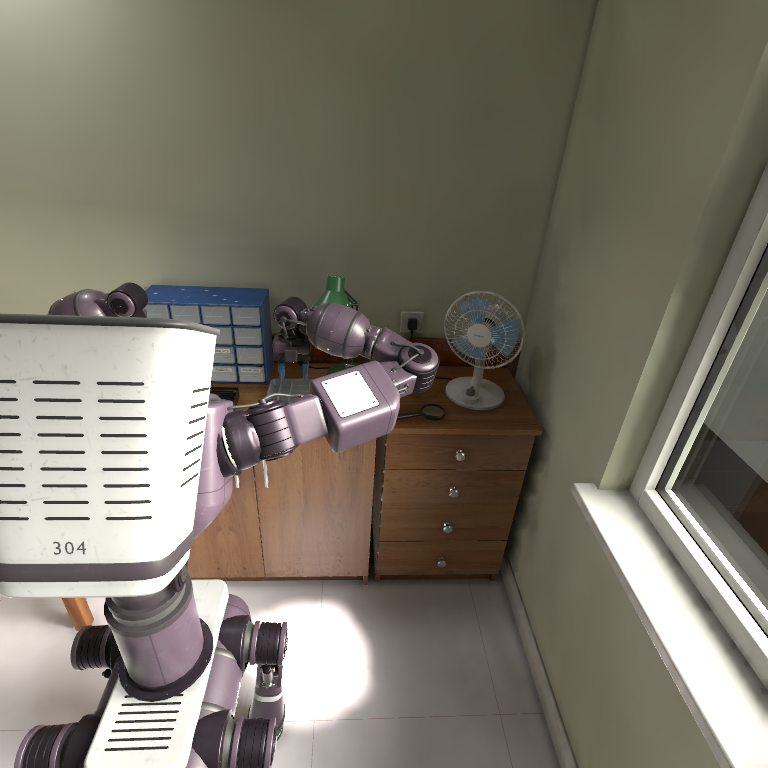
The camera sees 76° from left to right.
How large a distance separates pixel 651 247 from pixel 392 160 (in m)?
0.829

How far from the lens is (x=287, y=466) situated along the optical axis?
159.9 cm

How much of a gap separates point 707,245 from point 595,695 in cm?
115.9

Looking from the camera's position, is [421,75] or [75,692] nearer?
[421,75]

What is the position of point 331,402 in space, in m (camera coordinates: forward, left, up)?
(0.999, 0.108, -0.038)

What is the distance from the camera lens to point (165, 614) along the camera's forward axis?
943 mm

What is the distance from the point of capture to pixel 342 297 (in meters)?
1.408

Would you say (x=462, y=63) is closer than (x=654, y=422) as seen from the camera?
No

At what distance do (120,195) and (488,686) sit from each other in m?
2.025

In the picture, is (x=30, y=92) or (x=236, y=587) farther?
(x=236, y=587)

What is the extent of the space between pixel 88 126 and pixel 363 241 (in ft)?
2.896

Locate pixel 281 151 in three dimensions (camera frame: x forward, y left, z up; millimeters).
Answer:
(1506, 318, 722)

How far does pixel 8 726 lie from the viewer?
4.837ft

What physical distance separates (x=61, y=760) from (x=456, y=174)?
70.09 inches

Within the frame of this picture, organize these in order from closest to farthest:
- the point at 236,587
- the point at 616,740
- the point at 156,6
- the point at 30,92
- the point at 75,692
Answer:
the point at 616,740 < the point at 156,6 < the point at 30,92 < the point at 75,692 < the point at 236,587

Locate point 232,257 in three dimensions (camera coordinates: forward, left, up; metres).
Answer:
(1.667, 0.520, 0.434)

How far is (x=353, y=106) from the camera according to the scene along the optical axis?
4.771ft

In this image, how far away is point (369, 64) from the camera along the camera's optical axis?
4.600ft

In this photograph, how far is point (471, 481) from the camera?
1694 millimetres

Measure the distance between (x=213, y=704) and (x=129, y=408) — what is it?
0.765 m

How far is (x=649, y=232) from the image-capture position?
1102 millimetres

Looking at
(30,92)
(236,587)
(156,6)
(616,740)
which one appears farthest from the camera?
(236,587)

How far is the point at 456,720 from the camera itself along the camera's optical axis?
155.7cm
